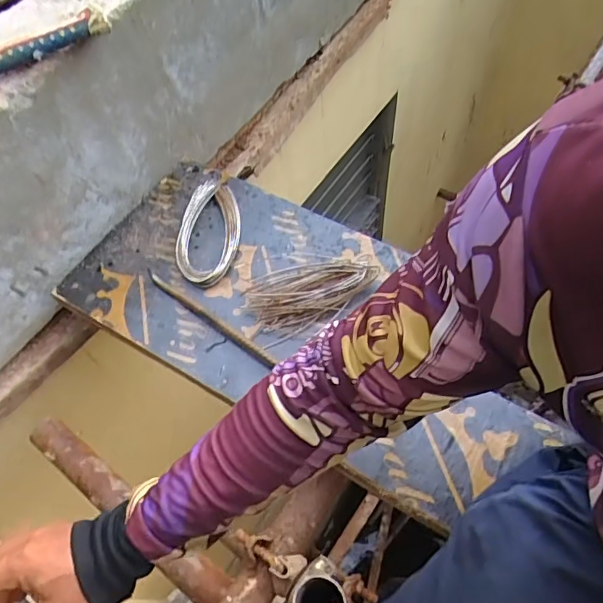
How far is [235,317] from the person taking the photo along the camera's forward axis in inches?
26.54

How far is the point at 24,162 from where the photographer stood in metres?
0.623

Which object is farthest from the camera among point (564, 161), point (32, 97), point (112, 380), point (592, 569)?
point (112, 380)

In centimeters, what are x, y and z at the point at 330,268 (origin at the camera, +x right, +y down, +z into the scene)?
(3.8, -4.4, 68.3)

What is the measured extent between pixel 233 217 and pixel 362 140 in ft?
3.094

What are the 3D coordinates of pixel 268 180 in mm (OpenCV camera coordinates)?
(-83, -306, 1292)

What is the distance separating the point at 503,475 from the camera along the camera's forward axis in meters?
0.548

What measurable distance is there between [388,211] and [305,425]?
6.254 feet

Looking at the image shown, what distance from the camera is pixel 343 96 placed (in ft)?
4.124

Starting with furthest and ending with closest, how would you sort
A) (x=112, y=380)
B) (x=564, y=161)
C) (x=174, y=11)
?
(x=112, y=380), (x=174, y=11), (x=564, y=161)

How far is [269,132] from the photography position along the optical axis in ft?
3.341

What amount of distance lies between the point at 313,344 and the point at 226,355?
27.0 cm

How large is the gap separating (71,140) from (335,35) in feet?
2.161

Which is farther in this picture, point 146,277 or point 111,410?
point 111,410

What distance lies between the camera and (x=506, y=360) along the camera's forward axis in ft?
0.910

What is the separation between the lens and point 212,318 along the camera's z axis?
0.668 m

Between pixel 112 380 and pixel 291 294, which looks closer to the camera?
pixel 291 294

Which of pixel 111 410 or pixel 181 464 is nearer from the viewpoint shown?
pixel 181 464

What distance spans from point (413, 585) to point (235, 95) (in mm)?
819

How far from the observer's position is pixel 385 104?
5.085 ft

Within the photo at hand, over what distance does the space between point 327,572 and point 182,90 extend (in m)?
0.707

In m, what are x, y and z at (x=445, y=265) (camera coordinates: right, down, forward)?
(0.077, -0.019, 0.274)

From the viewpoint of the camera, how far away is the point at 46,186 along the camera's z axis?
0.665m
